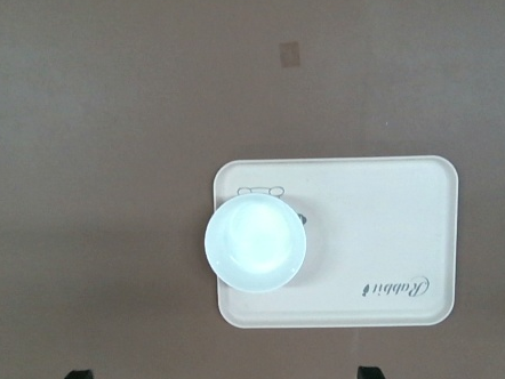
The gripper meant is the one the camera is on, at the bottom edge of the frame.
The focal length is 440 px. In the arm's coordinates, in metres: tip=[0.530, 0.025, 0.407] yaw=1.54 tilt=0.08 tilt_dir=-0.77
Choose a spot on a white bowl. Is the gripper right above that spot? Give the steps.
White bowl: at (256, 233)
Going straight down, the gripper lands at: (265, 212)
Error right in the picture ≈ -0.012 m
Error up in the picture ≈ -0.027 m
Picture right, in the arm's axes = (cos(yaw), sin(yaw)) = (cos(1.54), sin(1.54)) = (0.031, 1.000)
Picture up, in the arm's axes = (-sin(yaw), cos(yaw)) = (-1.000, 0.031)
Move = error right × picture right + error up × picture up = -0.012 × (0.031, 1.000) + (-0.027) × (-1.000, 0.031) = (0.027, -0.013) m
Goal = tip + move = (0.530, 0.025) + (0.027, -0.013) = (0.557, 0.012) m
Length of the move = √(0.027² + (-0.013)²) = 0.030 m
Lined up (within 0.02 m)? 0.030 ≥ 0.02, so no
